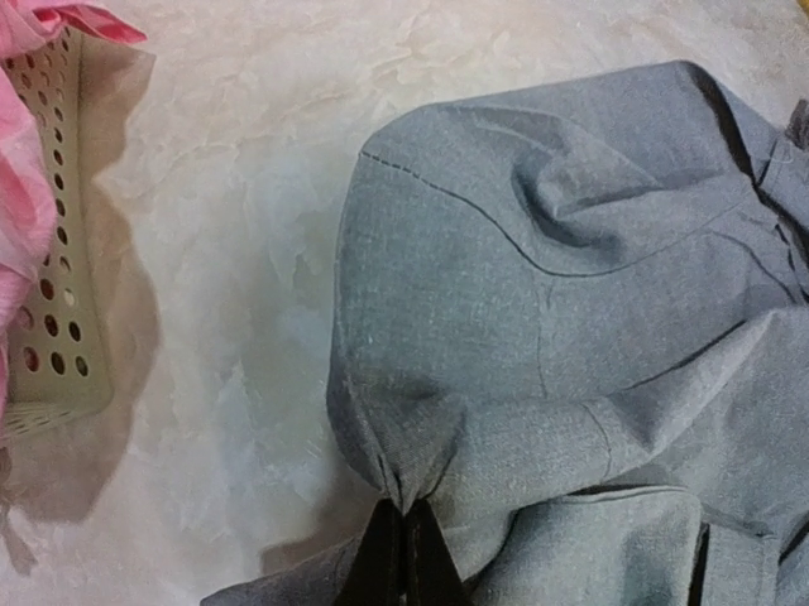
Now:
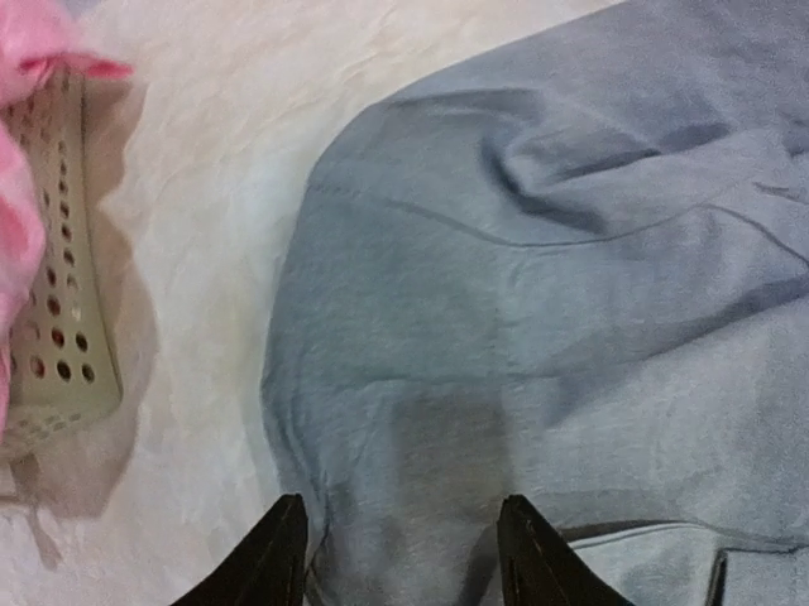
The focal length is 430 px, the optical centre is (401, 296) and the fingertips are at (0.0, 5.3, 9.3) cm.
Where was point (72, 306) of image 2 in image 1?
[65, 290]
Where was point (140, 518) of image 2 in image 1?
[131, 522]
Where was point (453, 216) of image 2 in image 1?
[501, 225]
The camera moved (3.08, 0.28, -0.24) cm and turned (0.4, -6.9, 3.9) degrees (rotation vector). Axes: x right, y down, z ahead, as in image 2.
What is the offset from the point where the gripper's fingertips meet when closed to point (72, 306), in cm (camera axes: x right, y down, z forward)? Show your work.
Same point in image 1: (65, 290)
Lens distortion: too large to triangulate
Depth ≈ 15.9 cm
Right of the camera ≈ -15.2 cm
Down from the camera ≈ 0.4 cm
Offset = (right, down, depth) − fingertips = (-15.2, 0.4, 15.9) − (0.0, 5.3, 9.3) = (-15.2, -4.9, 6.6) cm
If I closed now, would that point be between the fingertips? no
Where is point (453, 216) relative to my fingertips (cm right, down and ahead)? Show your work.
Same point in image 1: (501, 225)
Lens distortion: small
With the camera's turn undone = (501, 225) rotated by (-0.4, 6.9, -3.9) degrees = (552, 217)
Shift in x = 552 − 453 = 99 px
Pixels from centre = 552 − 401 = 151 px
Depth = (focal length × move right − pixels from centre × move ahead) / shift = (430 × 3.08 − 151 × (-0.24)) / 99 = (1324.4 − (-36.24)) / 99 = 1360.64 / 99 = 13.7 cm
Right of the camera = (x − centre x) × depth / focal length = (453 − 401) × 13.7 / 430 = 1.7 cm
Down from the camera = (y − centre y) × depth / focal length = (216 − 296) × 13.7 / 430 = -2.5 cm
Offset = (right, down, depth) − fingertips = (1.7, -2.5, 13.7) − (0.0, 5.3, 9.3) = (1.7, -7.8, 4.4) cm
If I closed now, would that point be between the fingertips? no
